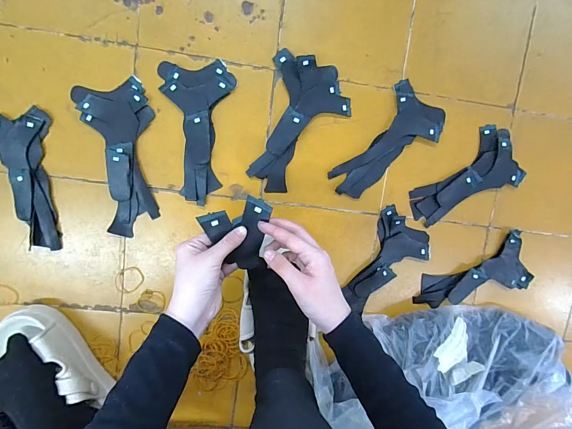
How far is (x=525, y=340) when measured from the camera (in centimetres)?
53.5

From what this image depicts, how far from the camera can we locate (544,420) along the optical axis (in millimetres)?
482

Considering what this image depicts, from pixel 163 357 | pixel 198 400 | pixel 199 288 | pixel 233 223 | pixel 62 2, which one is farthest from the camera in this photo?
pixel 198 400

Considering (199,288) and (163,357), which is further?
(199,288)

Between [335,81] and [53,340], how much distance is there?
56.6 cm

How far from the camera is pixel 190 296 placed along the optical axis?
0.341 metres

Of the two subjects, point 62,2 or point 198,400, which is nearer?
point 62,2

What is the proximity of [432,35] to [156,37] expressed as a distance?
0.417 m

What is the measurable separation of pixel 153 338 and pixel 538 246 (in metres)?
0.619

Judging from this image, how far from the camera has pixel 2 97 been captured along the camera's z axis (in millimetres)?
437

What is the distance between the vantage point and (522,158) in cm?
53.7

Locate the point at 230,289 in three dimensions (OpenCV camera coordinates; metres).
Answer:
(-0.092, 0.125, 0.533)

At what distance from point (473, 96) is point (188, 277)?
1.703 feet

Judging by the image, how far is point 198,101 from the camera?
46.6 centimetres

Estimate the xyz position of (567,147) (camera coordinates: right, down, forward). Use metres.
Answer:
(0.484, -0.116, 0.549)

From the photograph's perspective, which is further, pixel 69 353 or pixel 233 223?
pixel 69 353

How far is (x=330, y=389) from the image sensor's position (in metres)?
0.489

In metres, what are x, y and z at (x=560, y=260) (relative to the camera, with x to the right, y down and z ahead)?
(0.486, 0.081, 0.564)

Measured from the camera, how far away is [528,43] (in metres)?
0.513

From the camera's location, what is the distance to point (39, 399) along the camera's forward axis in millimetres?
432

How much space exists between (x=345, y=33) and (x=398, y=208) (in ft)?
0.943

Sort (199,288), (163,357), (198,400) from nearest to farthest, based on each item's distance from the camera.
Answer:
1. (163,357)
2. (199,288)
3. (198,400)

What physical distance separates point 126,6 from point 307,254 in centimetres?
42.3
